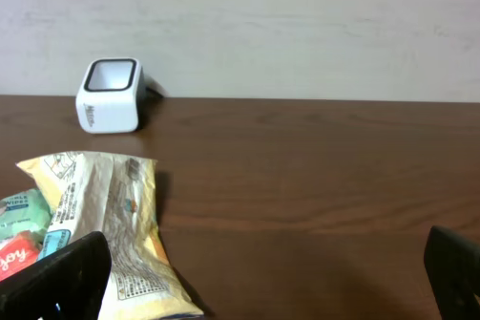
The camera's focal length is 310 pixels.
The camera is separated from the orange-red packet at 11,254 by 9.3 inches.
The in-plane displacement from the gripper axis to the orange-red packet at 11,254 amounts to 7.6 inches left and 4.0 inches down.
